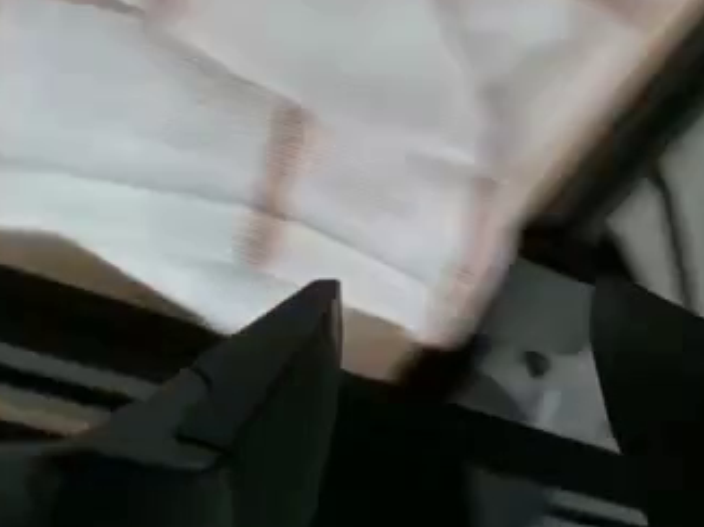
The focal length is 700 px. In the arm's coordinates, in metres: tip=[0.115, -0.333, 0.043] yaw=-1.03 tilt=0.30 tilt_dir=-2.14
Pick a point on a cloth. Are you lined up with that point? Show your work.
Cloth: pixel (89, 59)
Where the gripper would land: (429, 159)
Error right in the image ≈ -0.059 m
Error up in the image ≈ 0.030 m
Image right, in the arm's axes = (cos(yaw), sin(yaw)) = (cos(-1.03), sin(-1.03)) = (0.515, -0.857)
Image up, in the arm's axes = (-sin(yaw), cos(yaw)) = (0.857, 0.515)
Move = error right × image right + error up × image up = -0.059 × (0.515, -0.857) + 0.030 × (0.857, 0.515) = (-0.005, 0.066) m
Goal = tip + move = (0.115, -0.333) + (-0.005, 0.066) = (0.110, -0.267) m
Distance to move = √((-0.005)² + 0.066²) = 0.066 m
Lined up (within 0.02 m)? 0.066 ≥ 0.02, so no
